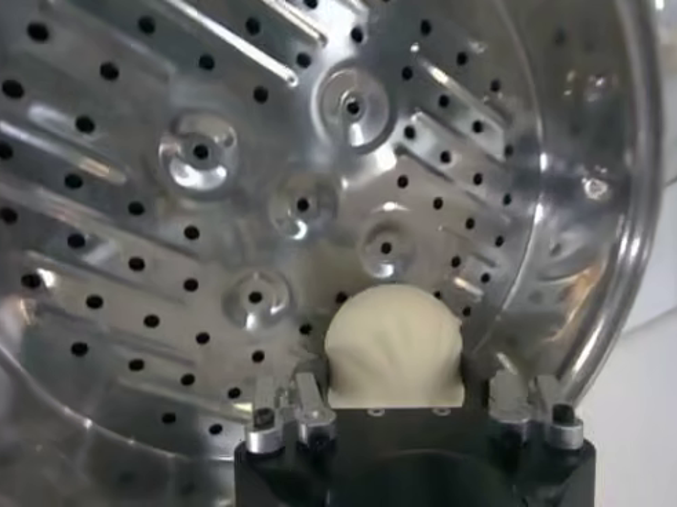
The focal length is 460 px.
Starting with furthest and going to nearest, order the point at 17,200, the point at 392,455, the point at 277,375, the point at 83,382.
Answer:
the point at 277,375 > the point at 83,382 > the point at 17,200 > the point at 392,455

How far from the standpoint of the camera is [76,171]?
19.1 cm

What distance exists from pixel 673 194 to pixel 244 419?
0.527 meters

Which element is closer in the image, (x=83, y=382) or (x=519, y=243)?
(x=83, y=382)

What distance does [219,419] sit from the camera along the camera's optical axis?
236mm

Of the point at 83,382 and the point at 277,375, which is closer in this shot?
the point at 83,382

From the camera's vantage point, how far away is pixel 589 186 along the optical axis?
22.3 centimetres

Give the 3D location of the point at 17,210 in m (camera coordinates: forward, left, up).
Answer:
(0.188, 0.125, 0.017)

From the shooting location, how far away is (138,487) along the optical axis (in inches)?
8.07

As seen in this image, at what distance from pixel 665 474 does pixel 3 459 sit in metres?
0.471

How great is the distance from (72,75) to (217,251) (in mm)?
87

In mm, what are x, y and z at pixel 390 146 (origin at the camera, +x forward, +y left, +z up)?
(223, -26, 52)

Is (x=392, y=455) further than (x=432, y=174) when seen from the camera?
No

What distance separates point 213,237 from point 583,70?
0.190 metres

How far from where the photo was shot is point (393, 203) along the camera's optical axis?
23.1 cm

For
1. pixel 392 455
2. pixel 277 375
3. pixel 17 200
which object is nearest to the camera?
pixel 392 455

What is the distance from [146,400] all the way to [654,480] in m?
0.417

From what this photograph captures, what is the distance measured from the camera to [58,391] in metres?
0.208

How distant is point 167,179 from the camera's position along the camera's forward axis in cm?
20.1

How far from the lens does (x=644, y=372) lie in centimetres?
48.1

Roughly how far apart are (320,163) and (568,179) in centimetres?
13.3

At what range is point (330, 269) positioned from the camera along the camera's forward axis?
0.758 feet

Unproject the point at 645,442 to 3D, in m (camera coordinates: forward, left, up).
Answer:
(0.403, -0.293, -0.181)
